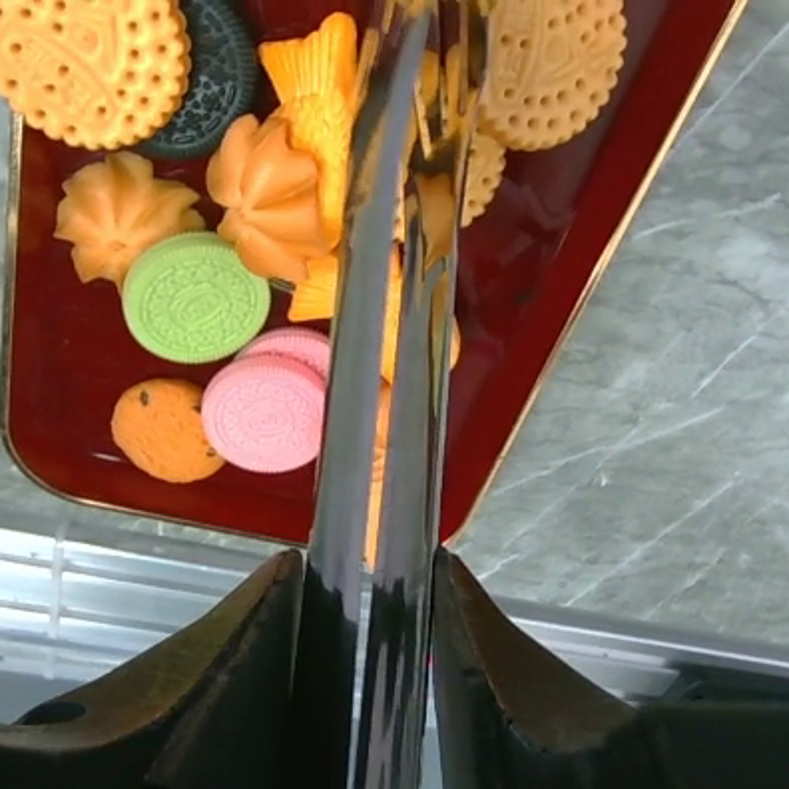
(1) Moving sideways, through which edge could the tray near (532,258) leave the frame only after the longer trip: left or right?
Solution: left
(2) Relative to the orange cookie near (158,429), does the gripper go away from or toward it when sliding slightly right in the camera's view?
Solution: away from
